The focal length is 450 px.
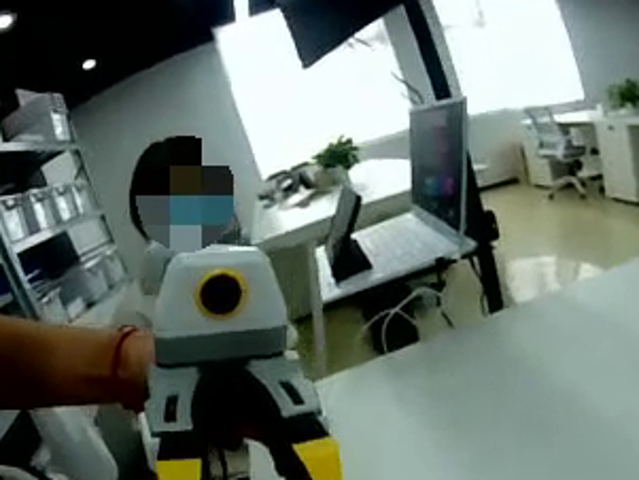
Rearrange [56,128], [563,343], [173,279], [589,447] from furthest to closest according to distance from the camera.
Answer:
[56,128] → [563,343] → [589,447] → [173,279]

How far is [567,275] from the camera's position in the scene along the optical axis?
2.32 meters

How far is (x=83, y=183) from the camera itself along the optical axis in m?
2.78

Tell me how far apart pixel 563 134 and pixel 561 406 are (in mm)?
4171

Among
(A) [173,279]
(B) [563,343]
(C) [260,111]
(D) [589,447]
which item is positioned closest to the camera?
(A) [173,279]

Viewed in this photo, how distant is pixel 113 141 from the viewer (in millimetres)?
4084

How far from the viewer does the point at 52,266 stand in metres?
2.45

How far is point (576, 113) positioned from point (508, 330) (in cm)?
455.6

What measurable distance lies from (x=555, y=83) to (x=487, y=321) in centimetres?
487.3

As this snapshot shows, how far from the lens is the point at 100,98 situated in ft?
13.13

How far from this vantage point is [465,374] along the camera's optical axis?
554 millimetres

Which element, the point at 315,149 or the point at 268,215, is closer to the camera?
the point at 268,215

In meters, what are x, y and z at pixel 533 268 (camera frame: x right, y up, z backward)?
(1.303, -0.125, -2.544)

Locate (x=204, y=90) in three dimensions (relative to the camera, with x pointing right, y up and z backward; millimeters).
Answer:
(-1094, 1497, -4137)

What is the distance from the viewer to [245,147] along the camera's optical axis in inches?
167.59

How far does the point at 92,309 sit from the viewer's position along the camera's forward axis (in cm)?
246.5

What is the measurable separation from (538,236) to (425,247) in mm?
2666

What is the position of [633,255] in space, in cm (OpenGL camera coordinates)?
(190.6, 1.9, -229.7)

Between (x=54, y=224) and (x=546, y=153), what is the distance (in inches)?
158.65

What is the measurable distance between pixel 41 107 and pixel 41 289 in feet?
3.80

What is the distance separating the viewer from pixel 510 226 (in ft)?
11.26

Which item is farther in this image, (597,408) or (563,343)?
(563,343)

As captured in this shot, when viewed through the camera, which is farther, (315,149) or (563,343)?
(315,149)
